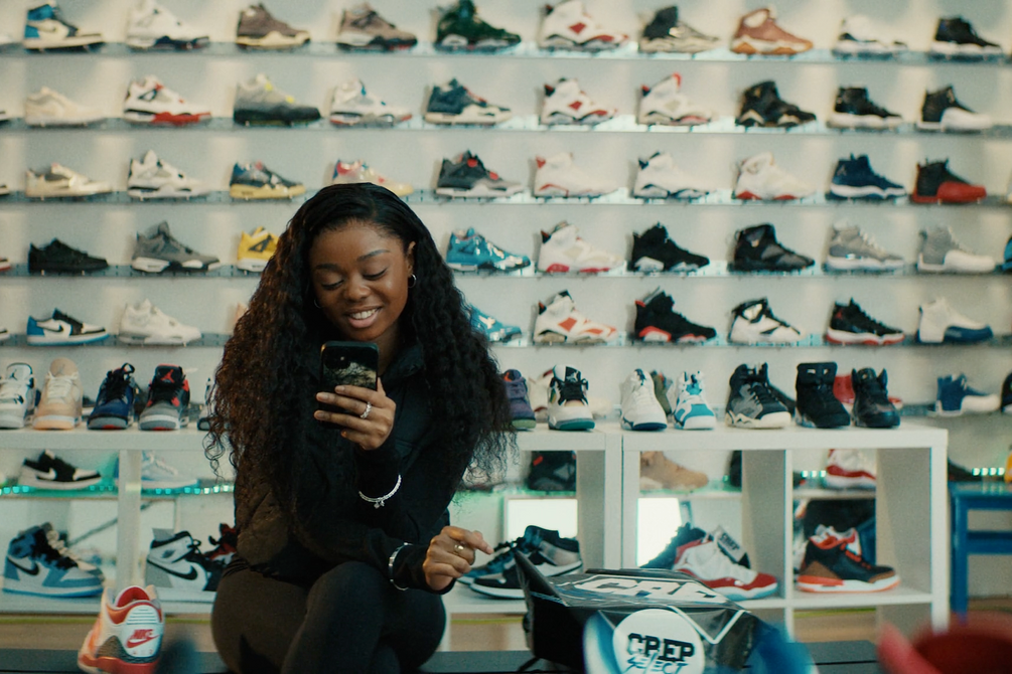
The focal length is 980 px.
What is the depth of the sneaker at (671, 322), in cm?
400.0
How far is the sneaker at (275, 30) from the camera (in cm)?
405.9
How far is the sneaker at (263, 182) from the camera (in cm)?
400.8
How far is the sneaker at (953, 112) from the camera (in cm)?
410.9
